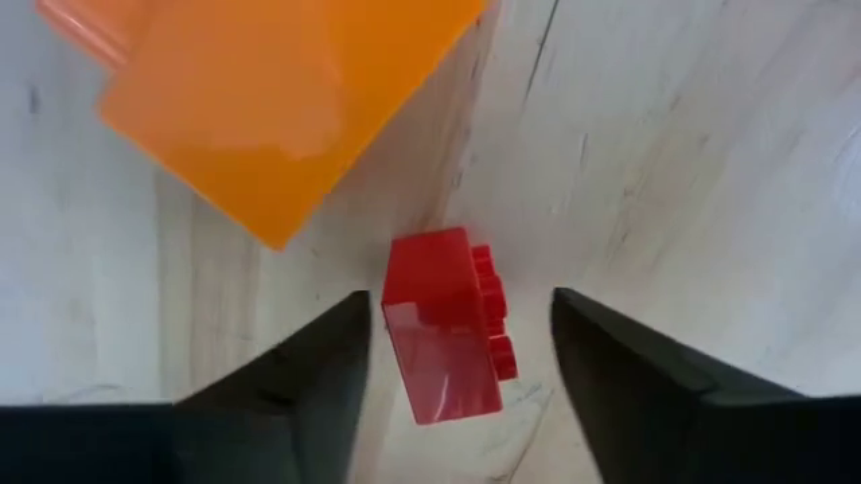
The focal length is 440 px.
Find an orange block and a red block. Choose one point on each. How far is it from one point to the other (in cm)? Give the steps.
Orange block: pixel (258, 89), depth ~ 6.9 cm
Red block: pixel (444, 296), depth ~ 8.5 cm
Gap across the image ~ 4.6 cm
Depth gap = 8.5 - 6.9 = 1.6 cm
Distance = sqrt(gap across the image**2 + depth gap**2) = sqrt(4.6**2 + 1.6**2) = 4.9 cm
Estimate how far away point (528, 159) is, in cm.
10.5
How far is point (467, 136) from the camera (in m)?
0.10
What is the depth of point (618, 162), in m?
0.10
